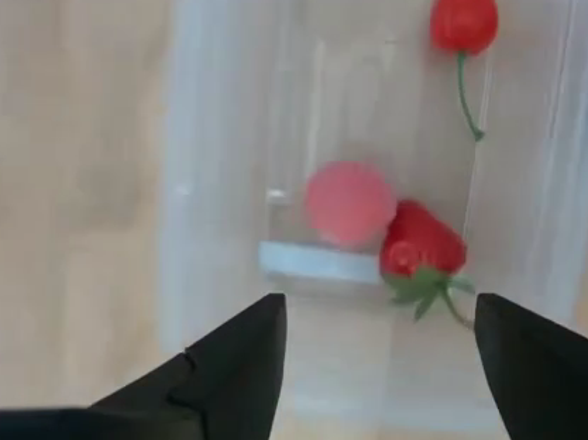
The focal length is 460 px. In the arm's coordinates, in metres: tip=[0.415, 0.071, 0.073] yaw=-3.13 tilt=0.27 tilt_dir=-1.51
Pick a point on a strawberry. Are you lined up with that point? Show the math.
Strawberry: pixel (422, 244)
Going straight down, the gripper lands at: (372, 269)
Error right in the image ~ 0.016 m
Error up in the image ~ 0.013 m
Image right, in the arm's axes = (cos(yaw), sin(yaw)) = (cos(-3.13), sin(-3.13)) = (-1.000, -0.012)
Image up, in the arm's axes = (-sin(yaw), cos(yaw)) = (0.012, -1.000)
Move = error right * image right + error up * image up = 0.016 * (-1.000, -0.012) + 0.013 * (0.012, -1.000) = (-0.016, -0.013) m
Target = tip + move = (0.415, 0.071) + (-0.016, -0.013) = (0.399, 0.058) m
Distance to move = sqrt((-0.016)**2 + (-0.013)**2) = 0.021 m
Lined up (within 0.02 m)? 0.021 >= 0.02, so no
